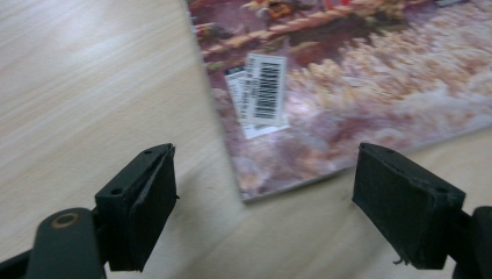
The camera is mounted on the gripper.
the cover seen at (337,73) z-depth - 12.4 centimeters
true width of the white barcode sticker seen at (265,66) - 2.0 centimeters
